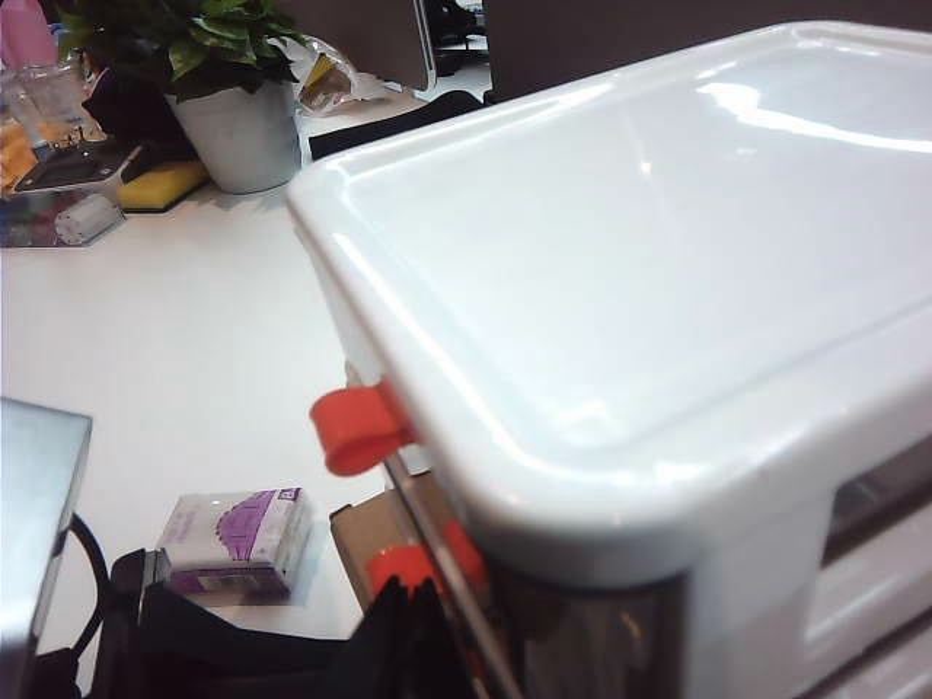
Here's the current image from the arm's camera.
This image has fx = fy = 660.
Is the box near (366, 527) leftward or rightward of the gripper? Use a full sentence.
The lateral correction needed for the box near (366, 527) is to the left.
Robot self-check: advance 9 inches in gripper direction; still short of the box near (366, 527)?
no
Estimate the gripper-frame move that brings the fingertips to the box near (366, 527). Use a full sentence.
In the tool frame, the offset from the fingertips to the box near (366, 527) is 1.5 inches to the left, 4.8 inches down and 5.1 inches forward.
